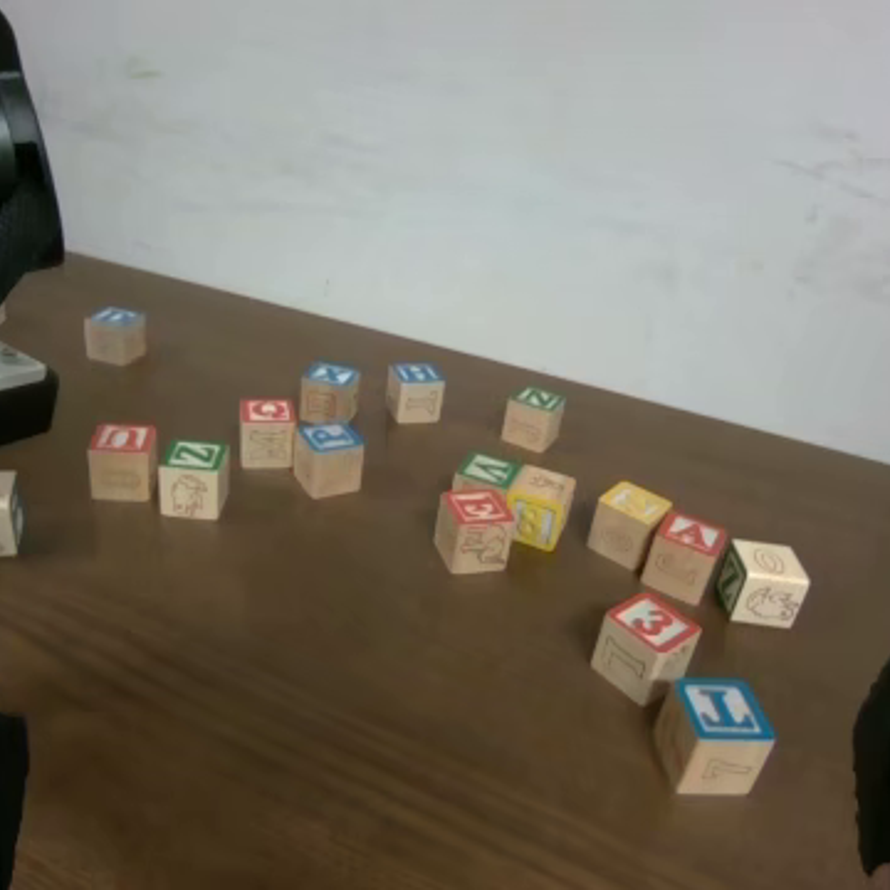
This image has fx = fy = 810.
Give your best guess for how wide the cube at x=713, y=728 is. (in inches) Just the number. -> 1.8
Give me the range from the camera to the cube at x=713, y=728. (in inches) Just the number. -> 11.4
